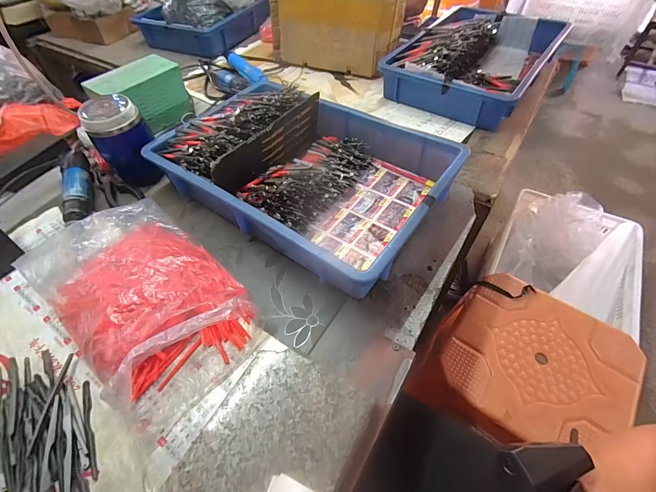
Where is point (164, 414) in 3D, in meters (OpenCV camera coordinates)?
(-0.173, 0.178, 0.332)

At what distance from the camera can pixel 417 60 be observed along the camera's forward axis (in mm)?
657

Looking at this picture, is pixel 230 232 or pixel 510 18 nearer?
pixel 230 232

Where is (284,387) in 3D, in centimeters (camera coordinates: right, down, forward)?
(-4.4, 14.4, 32.0)

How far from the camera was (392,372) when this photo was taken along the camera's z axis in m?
0.34

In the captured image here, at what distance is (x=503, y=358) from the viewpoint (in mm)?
530

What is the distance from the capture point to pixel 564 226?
0.96m

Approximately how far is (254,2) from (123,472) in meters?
1.16

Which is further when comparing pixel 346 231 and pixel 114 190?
pixel 114 190

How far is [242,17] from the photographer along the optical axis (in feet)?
3.03

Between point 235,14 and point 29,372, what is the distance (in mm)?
984

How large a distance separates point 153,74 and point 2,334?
1.626 ft

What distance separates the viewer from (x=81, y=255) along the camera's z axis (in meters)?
0.41

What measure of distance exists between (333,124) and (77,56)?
3.156ft

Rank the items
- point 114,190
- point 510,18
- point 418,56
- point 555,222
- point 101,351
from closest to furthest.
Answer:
point 101,351 < point 114,190 < point 418,56 < point 510,18 < point 555,222

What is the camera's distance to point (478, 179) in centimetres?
54.3

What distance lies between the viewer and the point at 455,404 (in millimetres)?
532

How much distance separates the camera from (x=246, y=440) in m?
0.29

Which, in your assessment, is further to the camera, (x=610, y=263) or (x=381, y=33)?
(x=610, y=263)

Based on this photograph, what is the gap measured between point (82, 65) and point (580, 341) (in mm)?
1476

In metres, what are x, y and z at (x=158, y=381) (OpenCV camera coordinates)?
(-0.191, 0.152, 0.353)

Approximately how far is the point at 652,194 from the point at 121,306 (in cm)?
198.0

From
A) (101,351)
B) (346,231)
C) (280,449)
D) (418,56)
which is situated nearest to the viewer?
(280,449)
